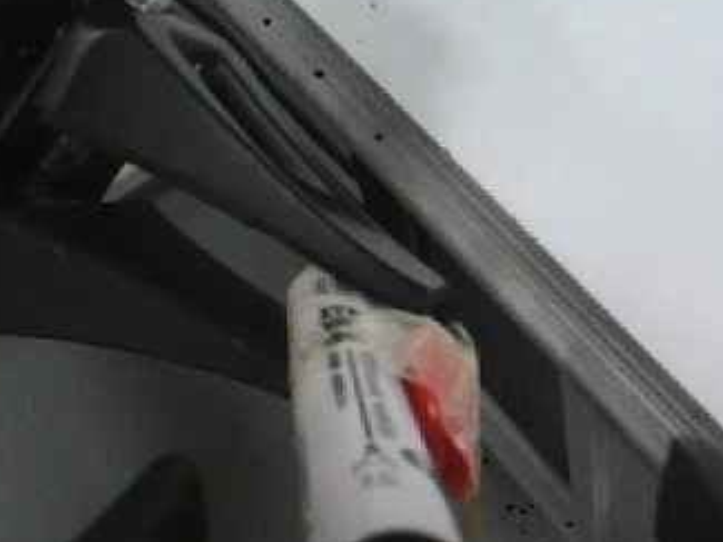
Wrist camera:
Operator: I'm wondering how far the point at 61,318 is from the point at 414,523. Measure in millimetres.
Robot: 100
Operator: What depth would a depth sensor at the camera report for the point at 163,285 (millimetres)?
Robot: 182
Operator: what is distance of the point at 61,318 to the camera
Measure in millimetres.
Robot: 185
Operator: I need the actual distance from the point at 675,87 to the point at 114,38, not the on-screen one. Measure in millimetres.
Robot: 134
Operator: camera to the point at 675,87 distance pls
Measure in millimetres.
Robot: 250
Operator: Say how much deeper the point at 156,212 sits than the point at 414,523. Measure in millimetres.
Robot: 98
